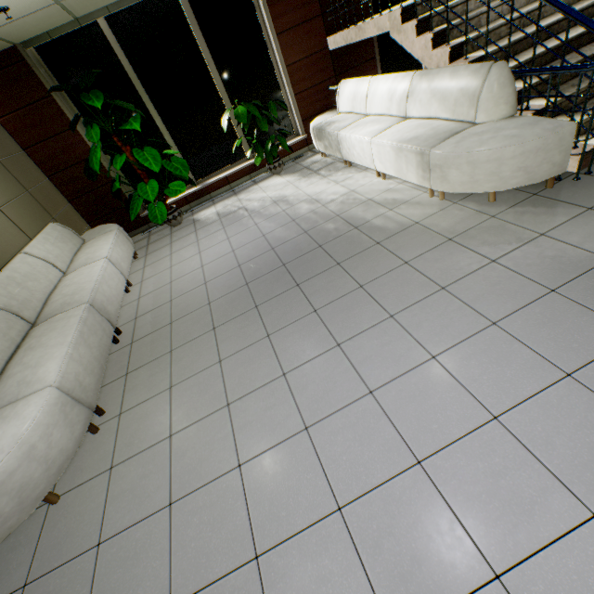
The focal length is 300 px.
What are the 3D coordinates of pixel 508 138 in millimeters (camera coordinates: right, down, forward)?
(1931, -1448, 2717)

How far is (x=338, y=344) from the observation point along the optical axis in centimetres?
243

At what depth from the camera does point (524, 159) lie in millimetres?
2725

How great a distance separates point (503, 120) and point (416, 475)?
3.42m

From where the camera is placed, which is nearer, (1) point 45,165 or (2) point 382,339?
(2) point 382,339

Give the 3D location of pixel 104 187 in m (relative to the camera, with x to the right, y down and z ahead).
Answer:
(-3.86, -2.18, 5.95)

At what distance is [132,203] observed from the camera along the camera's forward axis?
5355 millimetres

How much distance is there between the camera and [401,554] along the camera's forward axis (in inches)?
54.7

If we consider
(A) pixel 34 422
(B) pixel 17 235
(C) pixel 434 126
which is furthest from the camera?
(B) pixel 17 235

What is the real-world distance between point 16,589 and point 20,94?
6.61m

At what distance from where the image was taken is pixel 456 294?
239 centimetres

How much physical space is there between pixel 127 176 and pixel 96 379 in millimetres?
4927

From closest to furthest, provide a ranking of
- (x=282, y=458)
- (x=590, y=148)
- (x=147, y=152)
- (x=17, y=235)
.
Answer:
(x=282, y=458)
(x=590, y=148)
(x=17, y=235)
(x=147, y=152)

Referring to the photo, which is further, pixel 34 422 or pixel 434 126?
pixel 434 126

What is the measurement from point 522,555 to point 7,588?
2958 mm

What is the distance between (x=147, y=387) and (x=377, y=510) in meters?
2.26

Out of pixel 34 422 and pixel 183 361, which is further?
pixel 183 361

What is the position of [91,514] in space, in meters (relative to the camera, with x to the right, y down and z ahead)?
(-1.43, 1.51, 2.06)

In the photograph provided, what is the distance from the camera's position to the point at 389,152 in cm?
384

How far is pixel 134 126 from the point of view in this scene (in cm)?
456

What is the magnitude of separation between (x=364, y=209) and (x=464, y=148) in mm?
1312

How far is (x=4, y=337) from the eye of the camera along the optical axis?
285 centimetres

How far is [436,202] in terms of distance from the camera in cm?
347
